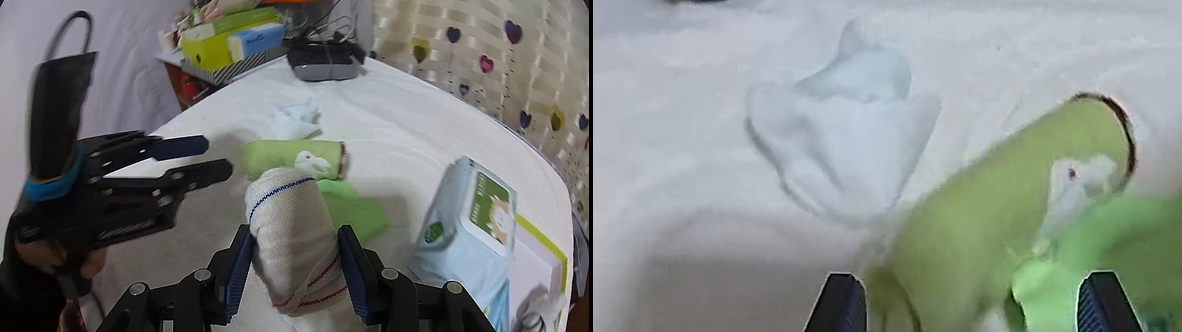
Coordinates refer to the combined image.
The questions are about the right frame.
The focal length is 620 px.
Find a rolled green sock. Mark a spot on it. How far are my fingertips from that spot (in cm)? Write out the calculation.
Where the fingertips would meet: pixel (967, 290), depth ≈ 13.1 cm
Rolled green sock: pixel (1001, 220), depth ≈ 18.0 cm
Forward = object depth - fingertip depth = 18.0 - 13.1 = 4.9 cm
Right of the fingertips ≈ 1.0 cm
Down from the fingertips ≈ -0.8 cm
Distance = √(forward² + right² + down²) = √(4.9² + 1.0² + (-0.8)²) = 5.1 cm
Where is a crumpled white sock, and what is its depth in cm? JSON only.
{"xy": [849, 131], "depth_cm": 21.9}
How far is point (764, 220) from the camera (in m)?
0.23
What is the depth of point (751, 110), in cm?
23.4
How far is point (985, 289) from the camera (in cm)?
17.7
